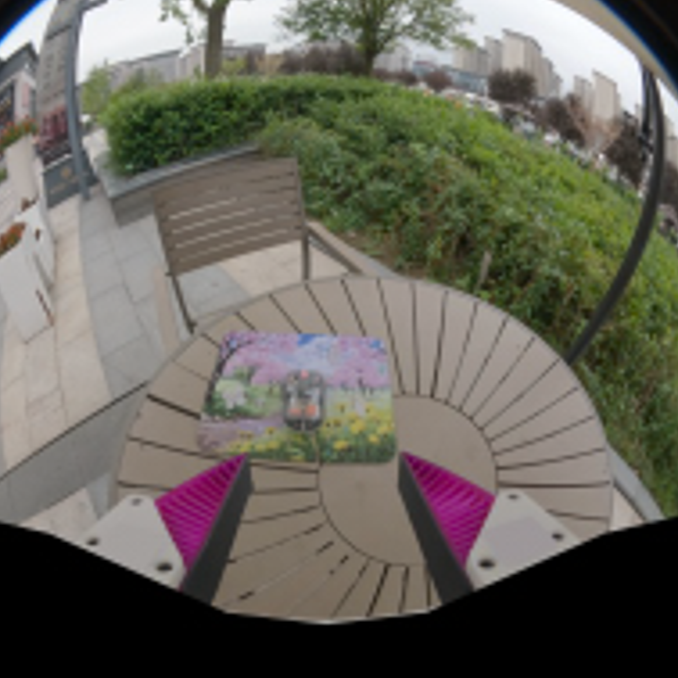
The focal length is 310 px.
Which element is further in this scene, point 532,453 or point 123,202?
point 123,202

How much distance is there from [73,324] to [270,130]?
2271 millimetres

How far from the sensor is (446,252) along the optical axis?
1846 mm

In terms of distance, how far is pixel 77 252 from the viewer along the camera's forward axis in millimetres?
2021

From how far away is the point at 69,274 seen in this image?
181.3 centimetres

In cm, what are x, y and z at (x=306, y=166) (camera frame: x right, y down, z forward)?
(-25.1, -140.3, 227.9)

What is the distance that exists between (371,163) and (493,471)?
7.731 ft

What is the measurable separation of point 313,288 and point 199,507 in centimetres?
54.4

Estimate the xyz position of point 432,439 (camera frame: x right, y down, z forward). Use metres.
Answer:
(0.135, 0.144, 0.424)

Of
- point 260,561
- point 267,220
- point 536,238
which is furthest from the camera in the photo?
point 536,238

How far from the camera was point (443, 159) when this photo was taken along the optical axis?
175.8 cm

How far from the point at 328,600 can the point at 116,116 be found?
144.17 inches

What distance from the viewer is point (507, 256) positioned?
1.541m

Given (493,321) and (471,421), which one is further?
(493,321)

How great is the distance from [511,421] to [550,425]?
9.1 cm

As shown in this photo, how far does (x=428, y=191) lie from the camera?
6.113 feet

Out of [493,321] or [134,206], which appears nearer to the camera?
[493,321]

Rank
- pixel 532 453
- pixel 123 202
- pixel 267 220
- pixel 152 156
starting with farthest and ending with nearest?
pixel 152 156 > pixel 123 202 > pixel 267 220 > pixel 532 453

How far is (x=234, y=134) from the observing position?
8.996 feet

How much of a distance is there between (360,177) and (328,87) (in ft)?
6.607

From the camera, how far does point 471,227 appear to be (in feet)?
5.693

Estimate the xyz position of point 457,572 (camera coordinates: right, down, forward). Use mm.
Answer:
(35, 67, 66)

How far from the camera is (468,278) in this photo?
5.793ft
